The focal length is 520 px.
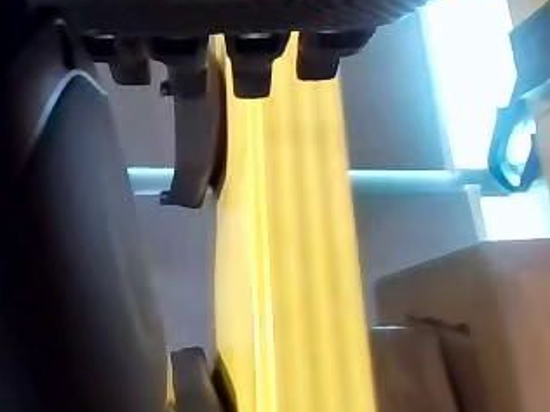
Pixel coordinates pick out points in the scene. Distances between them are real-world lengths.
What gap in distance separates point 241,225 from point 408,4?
0.268 ft

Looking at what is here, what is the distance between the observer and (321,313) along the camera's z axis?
132 mm

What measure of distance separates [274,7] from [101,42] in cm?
4.0

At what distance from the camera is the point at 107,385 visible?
0.220 feet

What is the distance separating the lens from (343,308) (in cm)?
13.5

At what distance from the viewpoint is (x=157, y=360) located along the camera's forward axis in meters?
0.086

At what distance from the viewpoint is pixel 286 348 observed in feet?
0.416

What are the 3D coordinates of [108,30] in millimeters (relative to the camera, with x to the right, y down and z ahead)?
(-27, -29, 83)

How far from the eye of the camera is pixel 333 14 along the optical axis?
0.086m

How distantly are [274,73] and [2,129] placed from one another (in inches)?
4.14

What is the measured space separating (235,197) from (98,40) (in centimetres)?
7.2

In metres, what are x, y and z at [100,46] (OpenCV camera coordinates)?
(-0.036, -0.034, 0.105)

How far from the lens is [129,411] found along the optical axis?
0.073 meters

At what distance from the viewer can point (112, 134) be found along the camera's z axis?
78 mm

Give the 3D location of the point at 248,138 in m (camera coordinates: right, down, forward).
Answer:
(-0.007, -0.018, 0.144)

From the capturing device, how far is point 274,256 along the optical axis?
0.133 metres

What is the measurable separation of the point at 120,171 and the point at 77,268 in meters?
0.022
